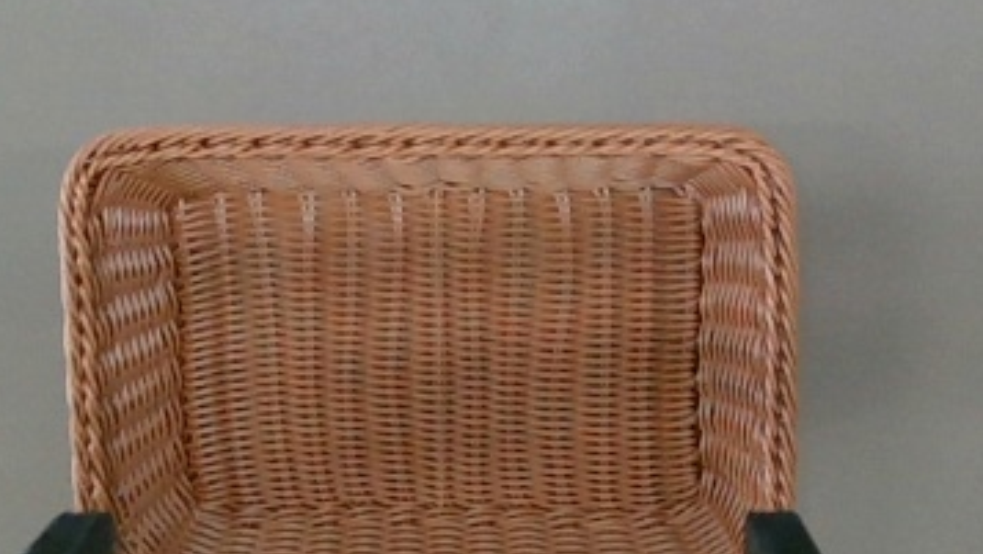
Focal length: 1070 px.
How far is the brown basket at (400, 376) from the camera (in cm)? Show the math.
Real size ≈ 34.1 cm
Opposite edges: (70, 377), (791, 377)
Apparent size = 791 - 70 = 721 px
Distance from the camera = focal length · real size / apparent size = 1070 · 34.1 / 721 = 50.6 cm
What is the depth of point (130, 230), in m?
0.531
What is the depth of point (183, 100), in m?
0.557
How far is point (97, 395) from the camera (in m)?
0.507
